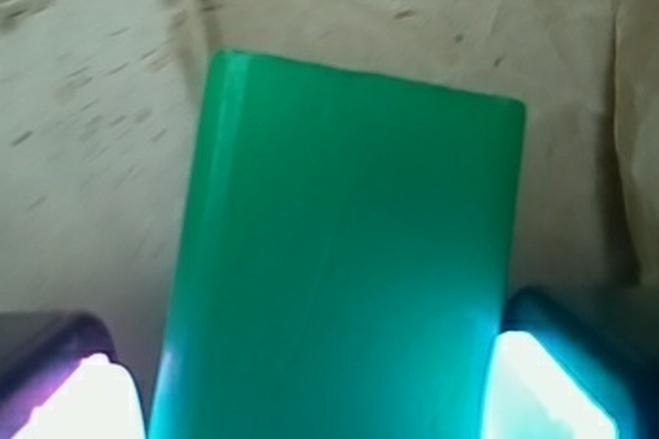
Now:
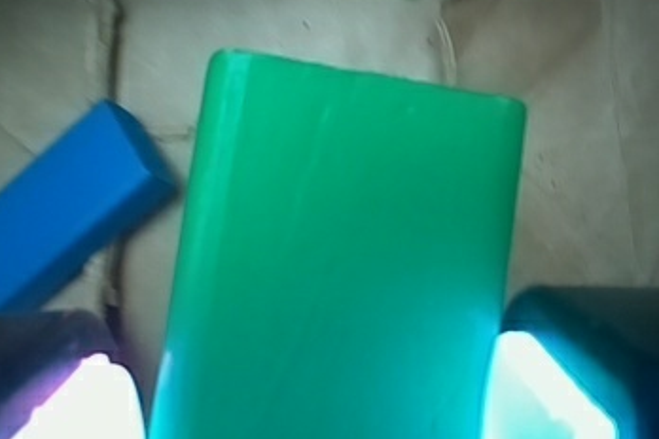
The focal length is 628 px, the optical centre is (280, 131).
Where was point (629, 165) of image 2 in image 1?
out of view
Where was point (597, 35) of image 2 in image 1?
out of view
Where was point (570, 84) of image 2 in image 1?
out of view
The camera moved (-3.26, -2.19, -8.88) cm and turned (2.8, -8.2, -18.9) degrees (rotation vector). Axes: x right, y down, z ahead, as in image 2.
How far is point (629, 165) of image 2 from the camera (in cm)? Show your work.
Match in image 1: out of view, so can't triangulate
Depth by eye ≈ 21.7 cm
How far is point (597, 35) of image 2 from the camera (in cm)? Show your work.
Match in image 1: out of view, so can't triangulate
Depth by eye ≈ 22.1 cm
